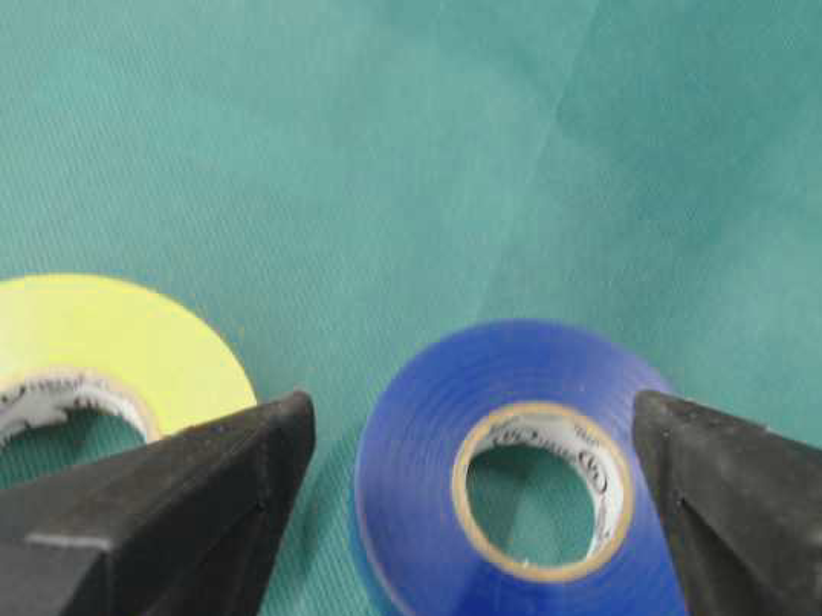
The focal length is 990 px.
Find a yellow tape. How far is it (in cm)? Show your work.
Position in the image: (97, 343)
Edge pixels: (124, 283), (127, 421)
Apparent size = sqrt((127 - 124)^2 + (421 - 283)^2) = 138 px
True size: about 2.8 cm
Distance from the camera = focal length * true size / apparent size = 990 * 2.8 / 138 = 20.1 cm
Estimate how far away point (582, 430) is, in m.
0.206
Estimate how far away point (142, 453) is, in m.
0.117
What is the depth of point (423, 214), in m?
0.239
